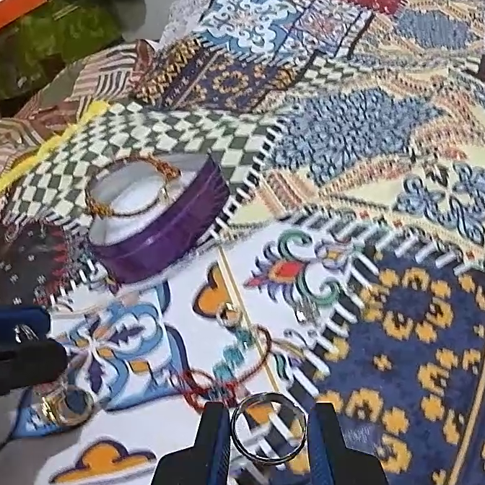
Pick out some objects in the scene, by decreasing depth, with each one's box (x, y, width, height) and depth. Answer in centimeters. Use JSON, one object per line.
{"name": "purple round box", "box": [88, 154, 142, 130], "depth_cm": 26.5}
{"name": "red beaded bracelet", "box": [172, 326, 101, 88], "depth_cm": 17.4}

